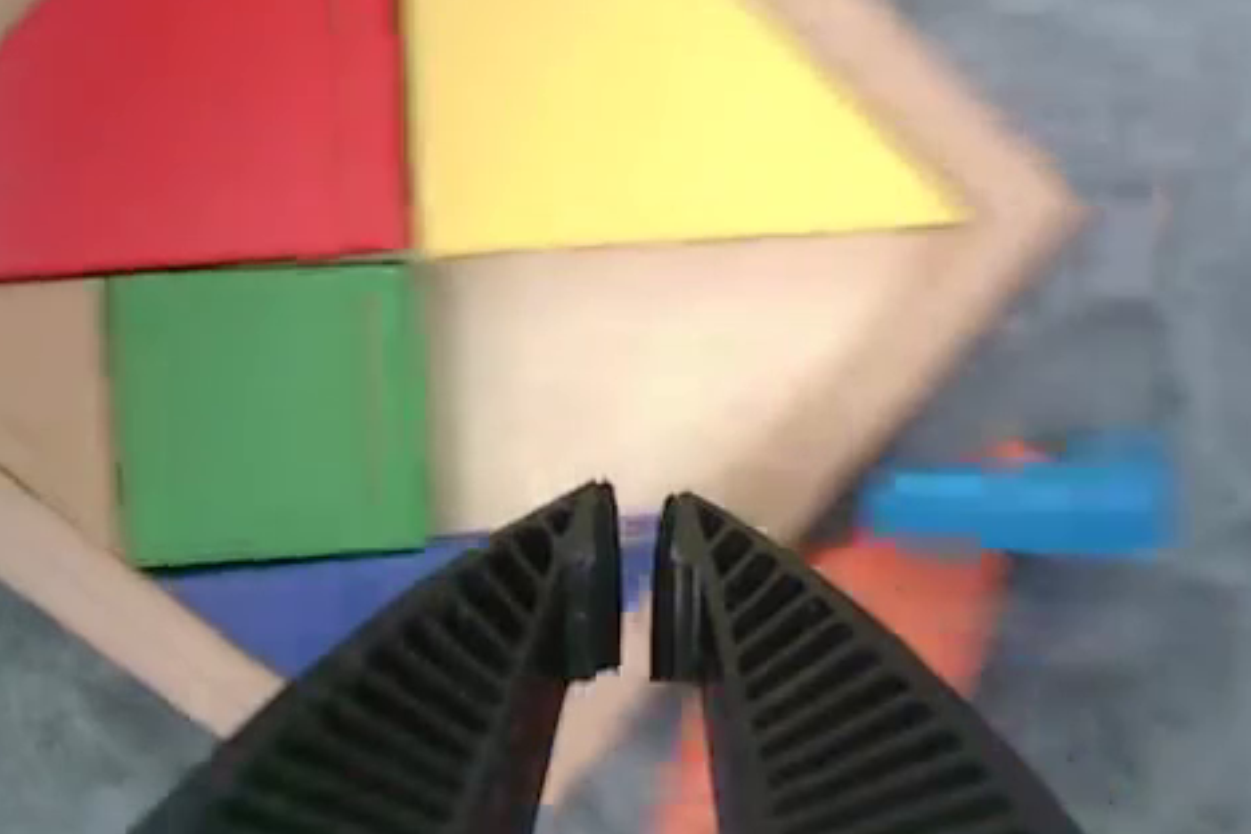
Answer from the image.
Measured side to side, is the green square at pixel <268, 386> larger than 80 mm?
No
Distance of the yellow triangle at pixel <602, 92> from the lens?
14.8 cm
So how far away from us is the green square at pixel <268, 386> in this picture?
14.7 cm
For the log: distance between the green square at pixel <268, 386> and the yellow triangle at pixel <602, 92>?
5.4 cm
